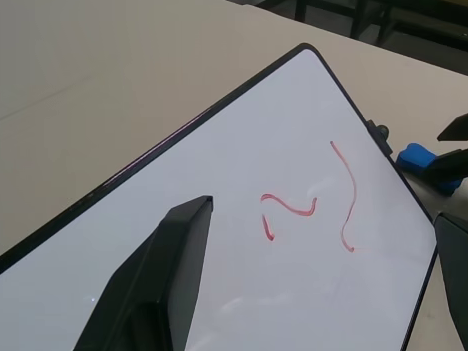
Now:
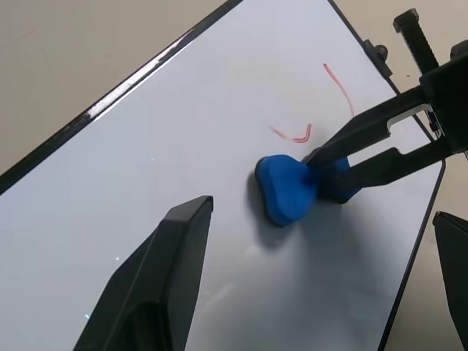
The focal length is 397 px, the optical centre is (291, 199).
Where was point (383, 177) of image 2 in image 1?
moved
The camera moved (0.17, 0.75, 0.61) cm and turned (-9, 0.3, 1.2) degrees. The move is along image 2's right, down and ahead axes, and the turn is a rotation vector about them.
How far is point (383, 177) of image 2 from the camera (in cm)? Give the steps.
In image 1: it moved, so can't triangulate
Depth ≈ 22.8 cm
